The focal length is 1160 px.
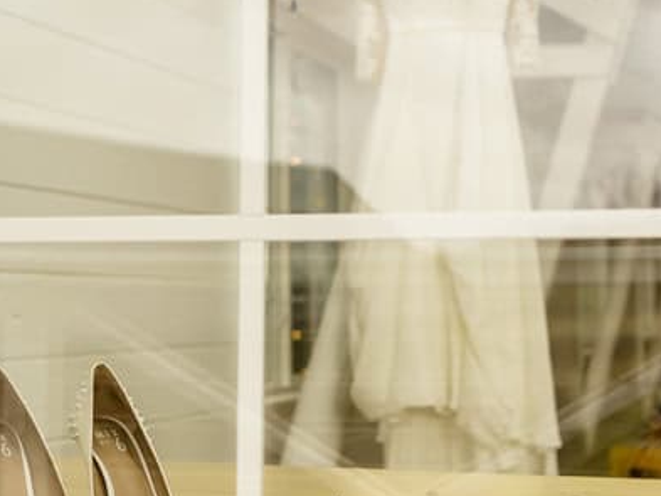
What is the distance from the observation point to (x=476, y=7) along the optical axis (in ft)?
3.31

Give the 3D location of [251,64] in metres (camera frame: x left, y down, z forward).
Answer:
(0.07, -0.17, 1.05)

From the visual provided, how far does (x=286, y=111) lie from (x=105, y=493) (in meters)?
0.39

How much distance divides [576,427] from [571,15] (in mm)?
346

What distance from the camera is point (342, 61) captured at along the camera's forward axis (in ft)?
3.39

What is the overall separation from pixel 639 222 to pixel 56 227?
53 centimetres

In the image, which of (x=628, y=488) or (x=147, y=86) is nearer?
(x=628, y=488)

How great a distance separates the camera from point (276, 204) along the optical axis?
1.04 m

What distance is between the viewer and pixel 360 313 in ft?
3.32

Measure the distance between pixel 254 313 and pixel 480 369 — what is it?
0.21 metres

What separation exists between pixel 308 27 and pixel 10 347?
41 cm

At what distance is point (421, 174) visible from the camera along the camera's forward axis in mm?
1008

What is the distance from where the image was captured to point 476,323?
0.98m

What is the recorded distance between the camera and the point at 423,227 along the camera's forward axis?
101cm

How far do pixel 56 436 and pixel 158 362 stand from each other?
0.43 feet

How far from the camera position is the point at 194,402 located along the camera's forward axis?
3.48 feet

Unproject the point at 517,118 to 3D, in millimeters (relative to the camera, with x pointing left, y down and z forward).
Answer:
(-159, -110, 977)

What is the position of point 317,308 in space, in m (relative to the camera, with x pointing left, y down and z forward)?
(0.01, 0.05, 1.02)

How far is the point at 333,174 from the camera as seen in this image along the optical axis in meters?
1.03
